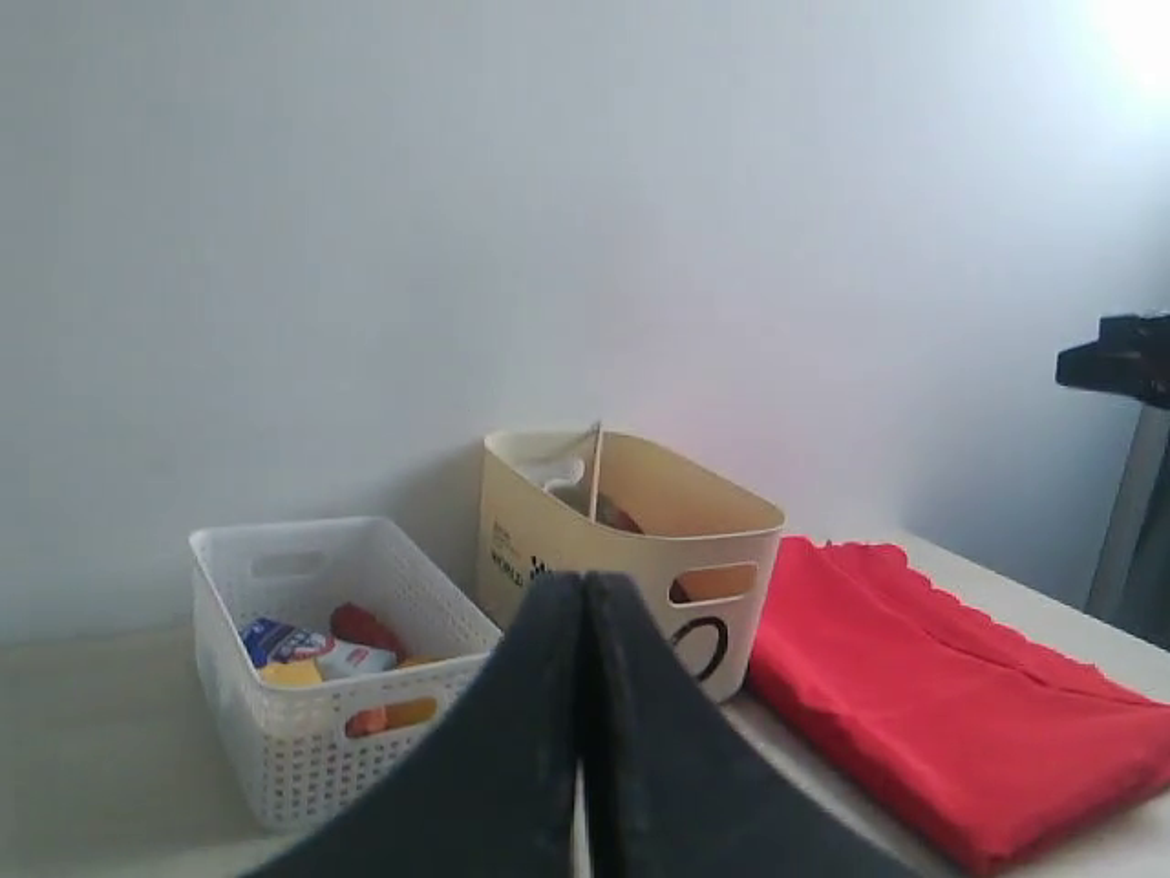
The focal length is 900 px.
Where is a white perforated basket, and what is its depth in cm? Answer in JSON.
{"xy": [313, 750], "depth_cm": 46.8}
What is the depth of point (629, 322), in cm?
78.4
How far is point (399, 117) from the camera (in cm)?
62.9
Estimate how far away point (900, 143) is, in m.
0.888
